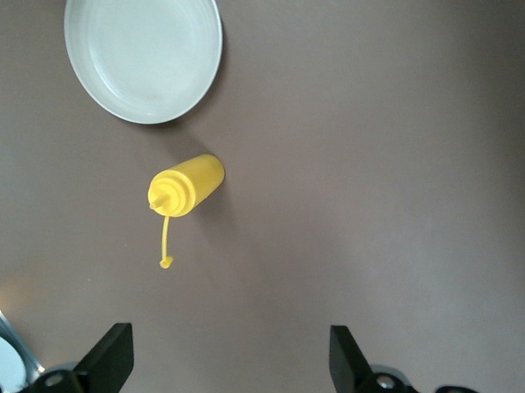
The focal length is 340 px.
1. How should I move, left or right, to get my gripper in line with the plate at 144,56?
Looks like left.
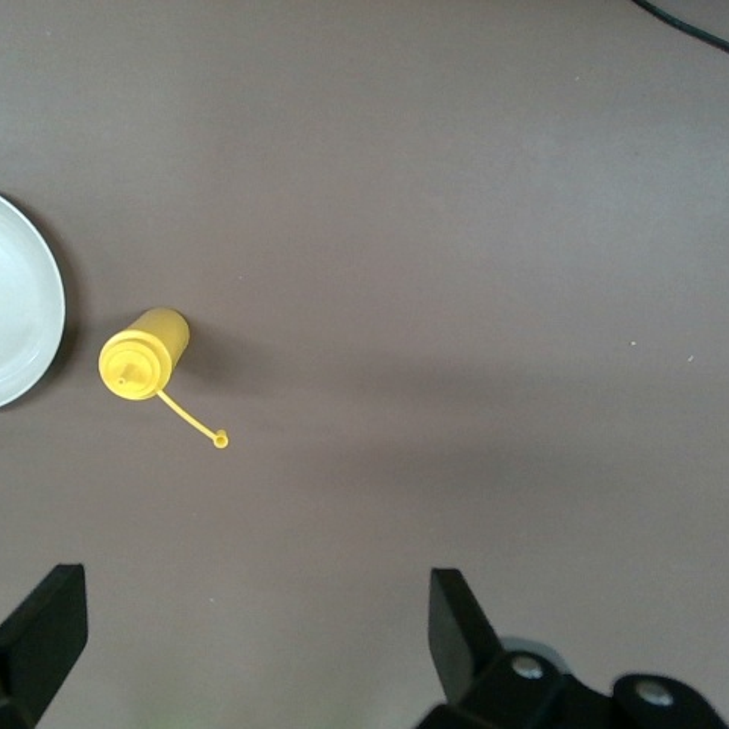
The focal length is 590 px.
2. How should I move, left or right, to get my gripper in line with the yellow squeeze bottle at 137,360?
Looks like left.
